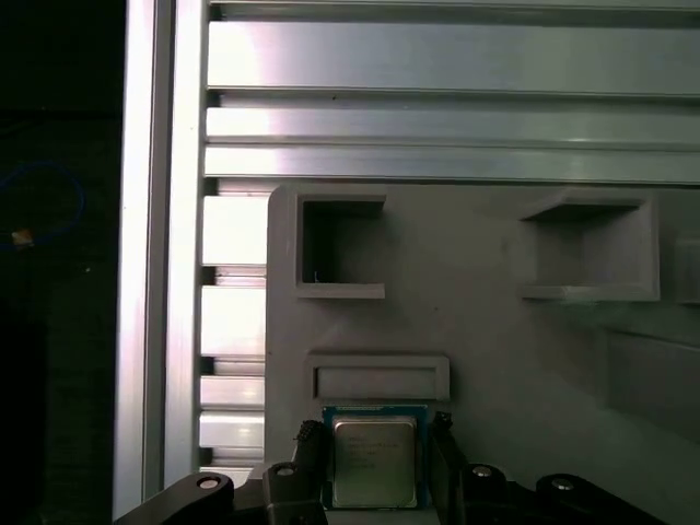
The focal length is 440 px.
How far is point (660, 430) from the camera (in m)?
0.18
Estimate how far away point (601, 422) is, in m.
0.18
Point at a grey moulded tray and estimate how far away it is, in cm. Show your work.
Location: (592, 240)
Edges: (525, 245), (657, 245)
Size in the image = 657 - 525 = 132 px
Physical size ≈ 4.9 cm
Depth = focal length * physical size / size in the image = 440 * 4.9 / 132 = 16.3 cm
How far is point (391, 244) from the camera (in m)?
0.19
